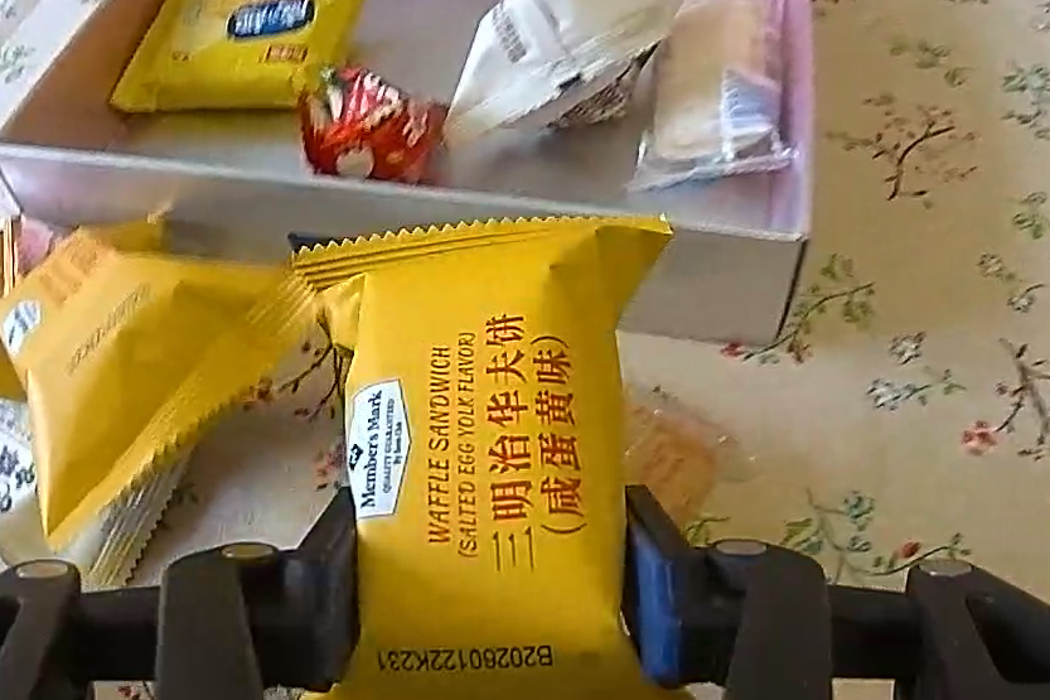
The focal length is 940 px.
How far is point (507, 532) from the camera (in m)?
0.110
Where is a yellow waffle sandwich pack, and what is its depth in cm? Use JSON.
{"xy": [501, 445], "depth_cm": 11.9}
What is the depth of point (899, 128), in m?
0.307
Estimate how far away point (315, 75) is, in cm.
31.8
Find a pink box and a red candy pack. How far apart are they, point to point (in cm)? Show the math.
Pink box: pixel (790, 241), depth ≈ 22.1 cm
Red candy pack: pixel (368, 128), depth ≈ 26.9 cm
Offset in the image plane ≈ 11.4 cm
Depth offset = 26.9 - 22.1 = 4.8 cm
Total distance = √(offset in the image plane² + depth offset²) = √(11.4² + 4.8²) = 12.4 cm
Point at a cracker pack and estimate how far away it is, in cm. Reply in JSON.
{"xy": [671, 445], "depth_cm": 21.6}
